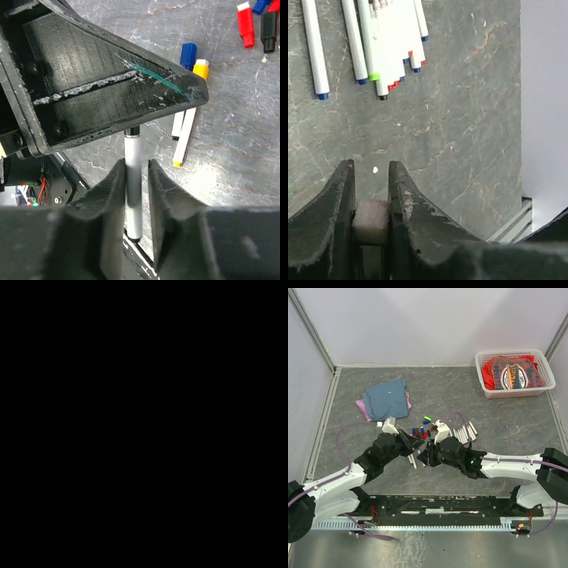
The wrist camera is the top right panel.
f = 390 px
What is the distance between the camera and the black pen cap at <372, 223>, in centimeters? ~10.8 centimeters
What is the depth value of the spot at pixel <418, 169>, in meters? ~0.410 meters
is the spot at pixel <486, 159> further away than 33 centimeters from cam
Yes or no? yes
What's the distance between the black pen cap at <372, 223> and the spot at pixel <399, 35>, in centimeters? ~27.2 centimeters
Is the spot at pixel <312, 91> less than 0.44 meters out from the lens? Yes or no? yes
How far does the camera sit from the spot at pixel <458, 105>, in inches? ~19.4 inches
